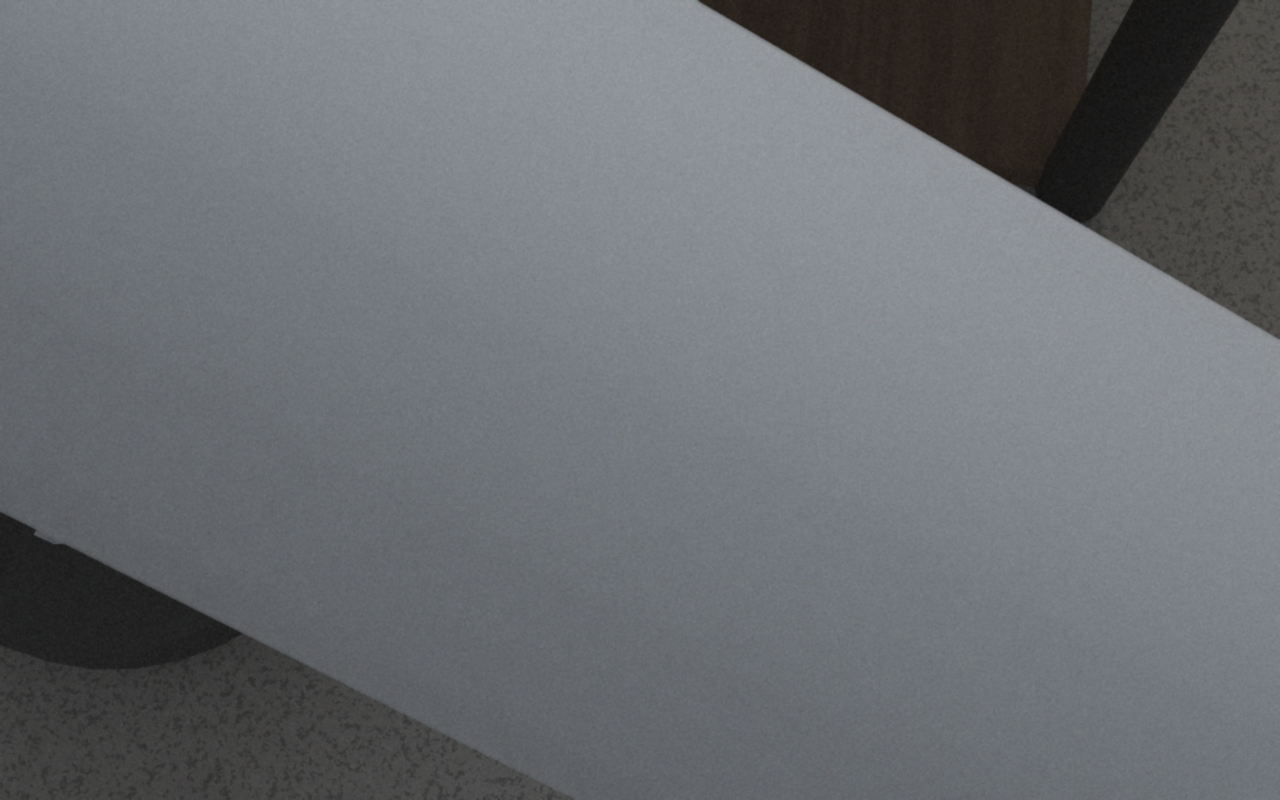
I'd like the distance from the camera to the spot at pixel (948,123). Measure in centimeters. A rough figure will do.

About 50 cm.

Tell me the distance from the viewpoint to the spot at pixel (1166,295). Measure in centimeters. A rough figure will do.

The spot at pixel (1166,295) sits about 18 cm away.

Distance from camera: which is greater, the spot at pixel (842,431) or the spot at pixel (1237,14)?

The spot at pixel (1237,14) is the more distant one.

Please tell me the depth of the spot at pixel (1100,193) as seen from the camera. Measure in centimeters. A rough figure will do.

49 cm.

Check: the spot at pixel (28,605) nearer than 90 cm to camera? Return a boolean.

true

